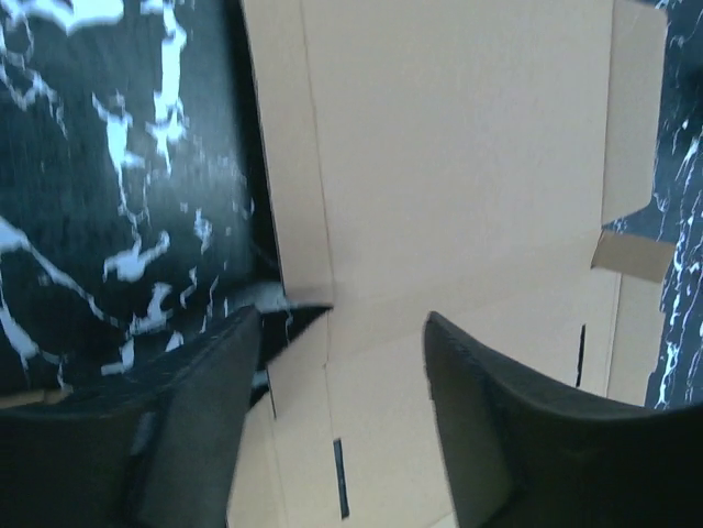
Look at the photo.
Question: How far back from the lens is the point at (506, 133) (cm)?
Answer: roughly 21.9 cm

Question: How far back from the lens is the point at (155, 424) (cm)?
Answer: roughly 7.3 cm

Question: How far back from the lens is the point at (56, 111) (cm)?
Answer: roughly 12.6 cm

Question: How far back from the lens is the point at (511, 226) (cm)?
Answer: roughly 23.6 cm

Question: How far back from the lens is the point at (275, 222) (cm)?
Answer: roughly 16.7 cm

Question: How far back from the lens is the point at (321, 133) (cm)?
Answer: roughly 16.8 cm

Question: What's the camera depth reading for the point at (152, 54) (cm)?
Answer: roughly 13.4 cm

